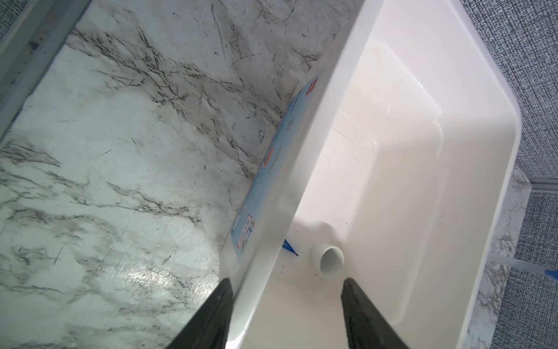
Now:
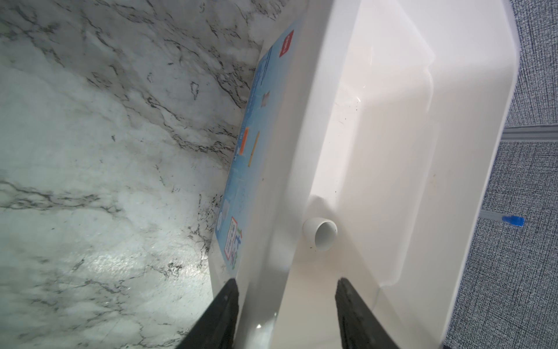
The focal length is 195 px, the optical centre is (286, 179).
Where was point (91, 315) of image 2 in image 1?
[166, 304]
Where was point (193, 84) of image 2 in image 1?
[260, 131]
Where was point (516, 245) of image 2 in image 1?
out of view
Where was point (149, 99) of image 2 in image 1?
[231, 142]
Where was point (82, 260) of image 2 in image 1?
[169, 256]
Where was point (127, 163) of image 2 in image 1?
[210, 186]
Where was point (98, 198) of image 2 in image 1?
[188, 210]
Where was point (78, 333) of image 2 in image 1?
[155, 317]
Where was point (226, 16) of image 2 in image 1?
[288, 85]
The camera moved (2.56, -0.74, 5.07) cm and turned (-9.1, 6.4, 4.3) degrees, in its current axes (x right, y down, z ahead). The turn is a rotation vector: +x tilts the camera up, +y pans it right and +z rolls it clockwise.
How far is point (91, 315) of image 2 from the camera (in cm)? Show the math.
Same point in image 1: (166, 304)
Lens distortion: small, but non-square pixels can throw off triangulation
Estimated depth ≈ 18.6 cm
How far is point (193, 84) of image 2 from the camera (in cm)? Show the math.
Same point in image 1: (260, 131)
Lens distortion: small, but non-square pixels can throw off triangulation
Estimated depth ≈ 20.1 cm
